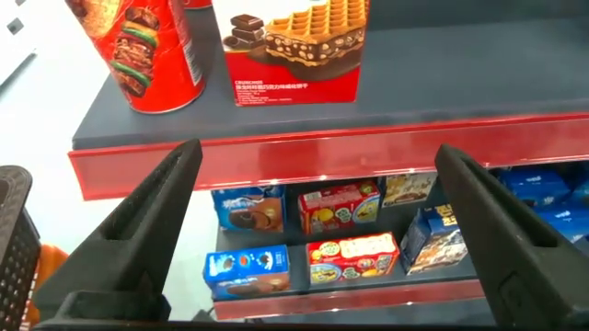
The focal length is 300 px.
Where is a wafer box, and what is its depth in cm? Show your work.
Location: (293, 39)
Endpoints: (225, 52), (361, 52)
Span in the image = 361 - 225 = 136 px
Real span ≈ 9.6 cm
Depth = focal length × real span / span in the image = 300 × 9.6 / 136 = 21.2 cm
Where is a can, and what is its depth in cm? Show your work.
Location: (135, 28)
Endpoints: (104, 59), (190, 36)
Span in the image = √((190 - 104)² + (59 - 36)²) = 89 px
Real span ≈ 6.4 cm
Depth = focal length × real span / span in the image = 300 × 6.4 / 89 = 21.6 cm
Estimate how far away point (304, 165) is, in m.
0.240
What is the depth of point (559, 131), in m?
0.232
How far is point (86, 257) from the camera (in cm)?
7.3
